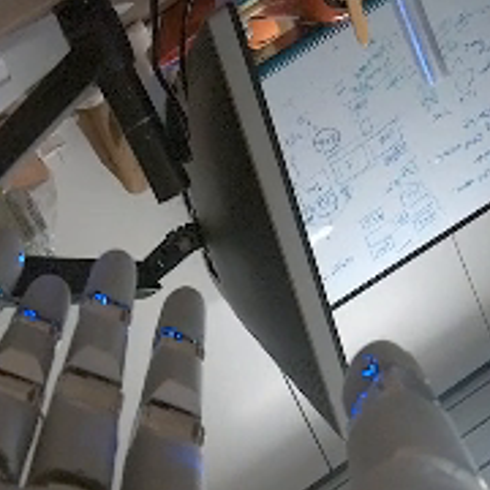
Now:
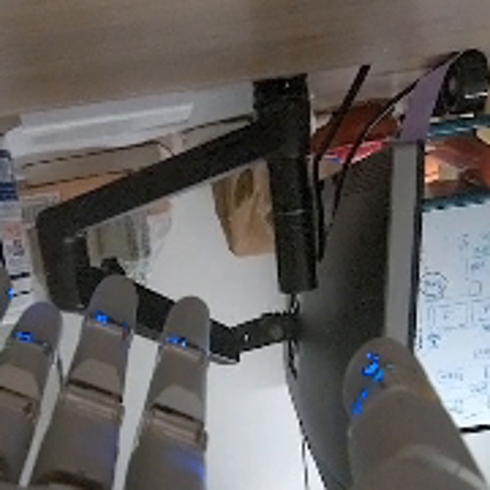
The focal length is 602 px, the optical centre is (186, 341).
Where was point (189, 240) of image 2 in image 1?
[82, 198]
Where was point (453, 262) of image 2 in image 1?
[337, 111]
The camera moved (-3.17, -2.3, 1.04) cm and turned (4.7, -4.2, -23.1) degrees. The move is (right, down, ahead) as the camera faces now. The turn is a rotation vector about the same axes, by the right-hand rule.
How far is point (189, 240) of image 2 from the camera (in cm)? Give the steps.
Match in image 1: (82, 198)
Lens distortion: small, but non-square pixels can throw off triangulation
Depth by eye ≈ 220.7 cm
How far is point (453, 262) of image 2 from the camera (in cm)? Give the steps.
Match in image 1: (337, 111)
Lens distortion: small, but non-square pixels can throw off triangulation
Depth by eye ≈ 207.5 cm
